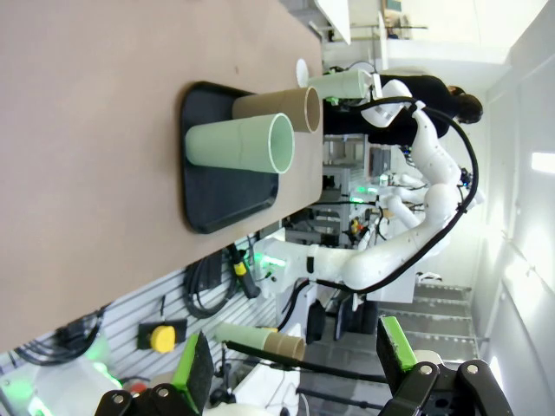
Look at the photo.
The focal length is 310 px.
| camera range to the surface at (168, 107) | 44 cm. |
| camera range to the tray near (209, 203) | 56 cm. |
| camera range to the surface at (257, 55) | 66 cm. |
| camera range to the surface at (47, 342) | 38 cm. |
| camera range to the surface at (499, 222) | 371 cm. |
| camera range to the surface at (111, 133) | 36 cm. |
